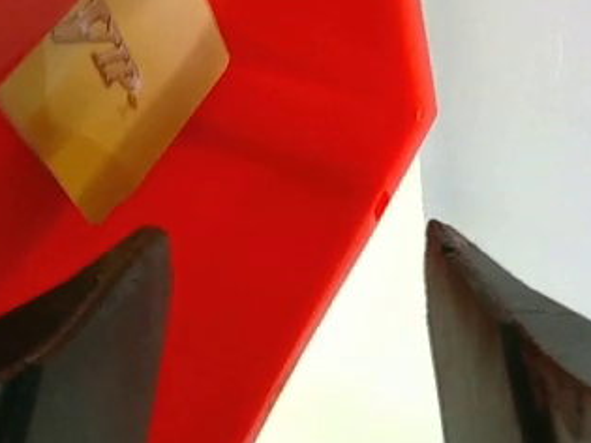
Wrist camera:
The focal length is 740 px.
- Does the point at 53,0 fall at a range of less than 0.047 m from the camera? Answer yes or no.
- no
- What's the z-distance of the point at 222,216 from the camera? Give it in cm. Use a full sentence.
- The point at 222,216 lies at roughly 19 cm from the camera.
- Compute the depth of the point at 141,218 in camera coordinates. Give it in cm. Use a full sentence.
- The estimated depth of the point at 141,218 from the camera is 19 cm.
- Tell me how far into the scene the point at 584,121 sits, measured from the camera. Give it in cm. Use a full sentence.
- In camera coordinates, the point at 584,121 has a depth of 37 cm.
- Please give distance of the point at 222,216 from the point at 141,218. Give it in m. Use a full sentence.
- The vector from the point at 222,216 to the point at 141,218 has a length of 0.02 m.
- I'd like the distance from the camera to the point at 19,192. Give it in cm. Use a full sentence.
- The depth of the point at 19,192 is 18 cm.
